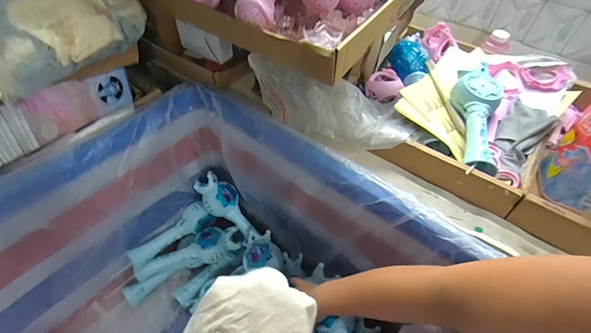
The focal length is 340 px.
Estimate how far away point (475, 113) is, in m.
0.521
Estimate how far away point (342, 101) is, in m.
0.491
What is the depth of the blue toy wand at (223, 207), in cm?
78.4
